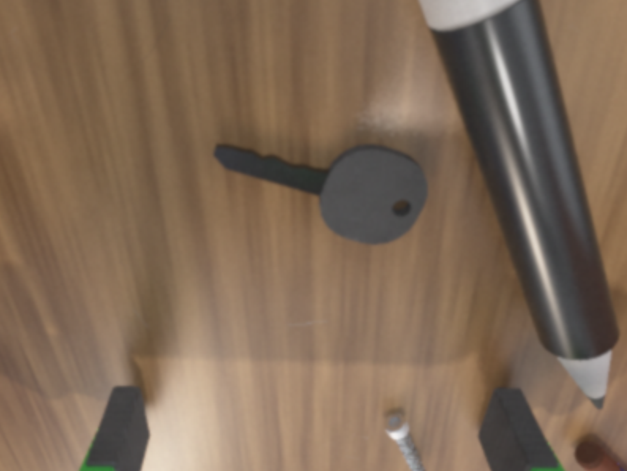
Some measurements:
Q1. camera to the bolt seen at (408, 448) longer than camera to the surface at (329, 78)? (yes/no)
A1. yes

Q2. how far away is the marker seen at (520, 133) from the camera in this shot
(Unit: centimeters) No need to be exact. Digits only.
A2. 8

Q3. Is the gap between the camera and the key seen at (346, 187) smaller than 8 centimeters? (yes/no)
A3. no

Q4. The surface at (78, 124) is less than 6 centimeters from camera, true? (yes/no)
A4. no

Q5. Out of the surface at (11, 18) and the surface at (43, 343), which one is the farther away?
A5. surface at (43, 343)

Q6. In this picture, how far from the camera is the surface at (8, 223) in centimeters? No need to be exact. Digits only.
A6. 11

